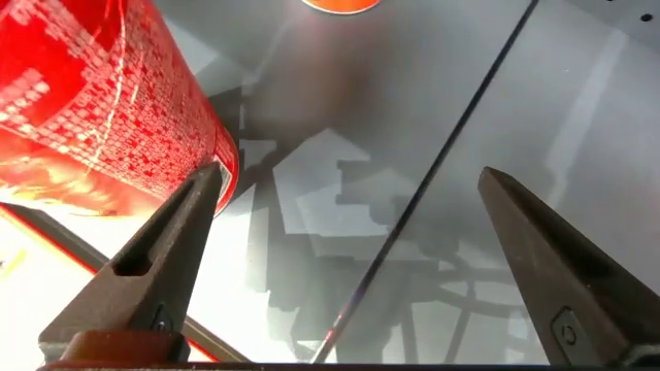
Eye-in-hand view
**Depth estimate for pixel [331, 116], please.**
Depth: 0.203 meters.

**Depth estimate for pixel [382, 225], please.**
Depth: 0.185 meters.

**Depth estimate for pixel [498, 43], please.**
Depth: 0.227 meters.

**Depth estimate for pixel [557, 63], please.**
Depth: 0.226 meters.

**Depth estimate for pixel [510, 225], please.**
Depth: 0.103 meters.

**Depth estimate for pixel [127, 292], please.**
Depth: 0.070 meters.

